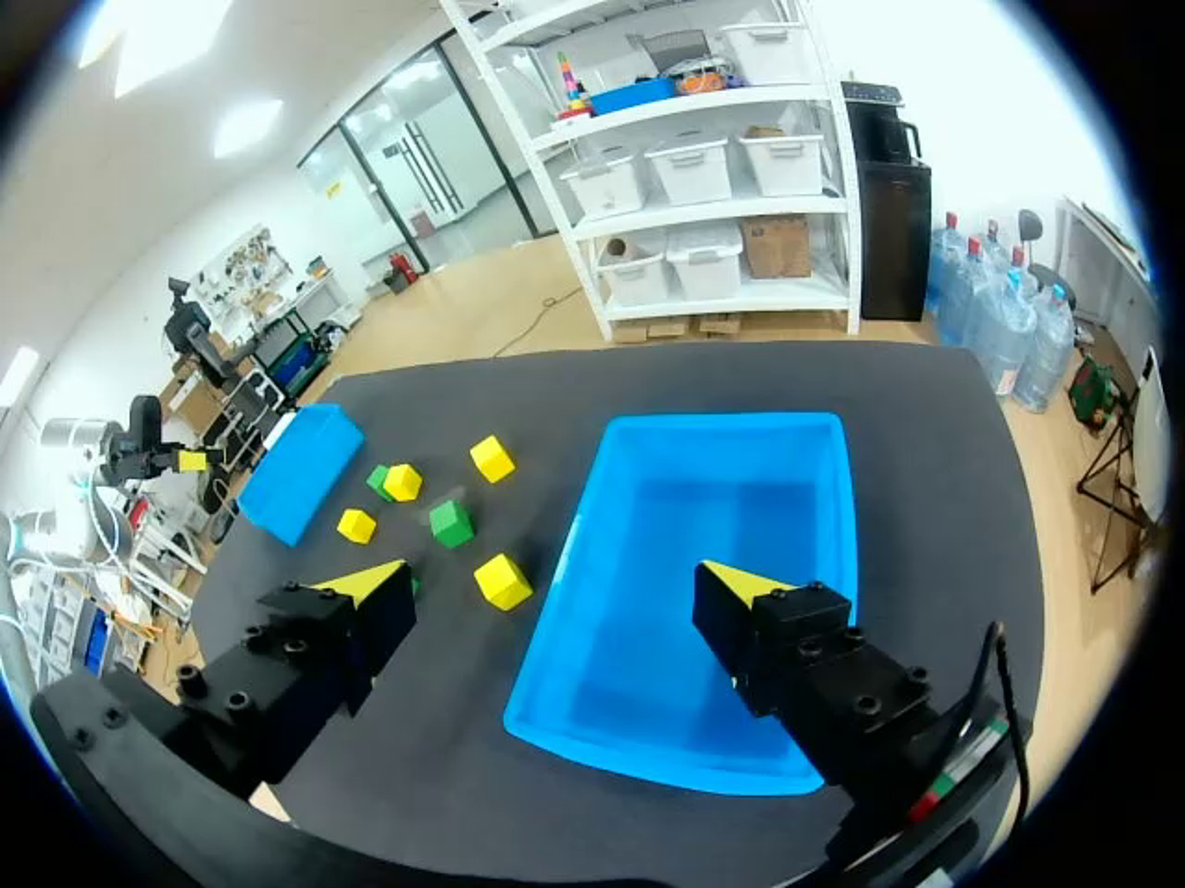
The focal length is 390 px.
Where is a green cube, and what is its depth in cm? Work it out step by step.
Position in the image: (450, 522)
Opposite edges: (440, 504), (460, 544)
Size in pixels = √((460 − 440)² + (544 − 504)²) = 45 px
Real size ≈ 4.3 cm
Distance from the camera = focal length × real size / size in pixels = 390 × 4.3 / 45 = 37.3 cm
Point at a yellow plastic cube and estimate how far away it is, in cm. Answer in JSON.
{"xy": [400, 481], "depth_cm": 41.9}
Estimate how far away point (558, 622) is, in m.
0.210
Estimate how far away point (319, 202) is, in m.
3.731
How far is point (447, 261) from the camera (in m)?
4.079
